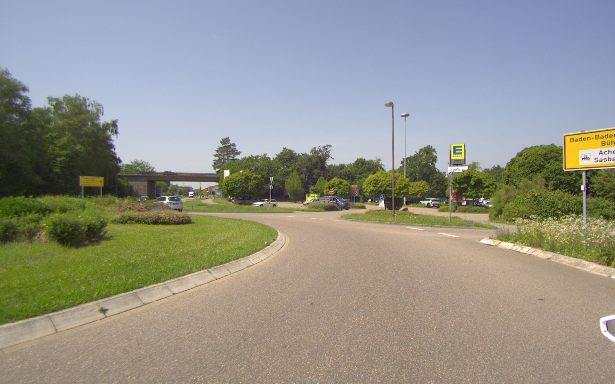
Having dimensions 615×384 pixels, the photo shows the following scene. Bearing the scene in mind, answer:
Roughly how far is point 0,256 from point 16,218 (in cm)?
184

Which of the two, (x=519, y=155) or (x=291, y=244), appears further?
(x=519, y=155)

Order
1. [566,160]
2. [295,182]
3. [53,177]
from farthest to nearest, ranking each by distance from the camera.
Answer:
1. [295,182]
2. [53,177]
3. [566,160]

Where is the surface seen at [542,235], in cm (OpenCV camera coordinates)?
(673, 116, 914)

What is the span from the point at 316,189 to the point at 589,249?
205ft

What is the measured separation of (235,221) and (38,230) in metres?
8.27

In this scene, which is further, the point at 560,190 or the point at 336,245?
the point at 560,190

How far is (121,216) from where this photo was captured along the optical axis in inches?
490

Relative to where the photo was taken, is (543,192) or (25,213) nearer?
(25,213)

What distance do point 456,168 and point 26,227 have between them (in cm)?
4225

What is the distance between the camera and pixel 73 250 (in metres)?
6.78

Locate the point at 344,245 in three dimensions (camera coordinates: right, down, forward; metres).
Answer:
(1.04, 1.46, 9.36)

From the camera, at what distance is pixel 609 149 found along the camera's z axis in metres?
9.09

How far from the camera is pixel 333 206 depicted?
4026 cm

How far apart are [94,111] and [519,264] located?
82.5 metres

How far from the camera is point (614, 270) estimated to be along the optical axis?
21.5ft

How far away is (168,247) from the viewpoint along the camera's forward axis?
766cm

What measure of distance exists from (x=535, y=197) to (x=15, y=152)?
57.7 metres

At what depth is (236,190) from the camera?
4745 cm

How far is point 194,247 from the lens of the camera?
804cm

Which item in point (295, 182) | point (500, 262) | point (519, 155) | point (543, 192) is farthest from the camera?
point (295, 182)

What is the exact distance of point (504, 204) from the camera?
21.6 m

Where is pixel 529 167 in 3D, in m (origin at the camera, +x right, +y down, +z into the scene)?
(15.73, -1.87, 22.53)
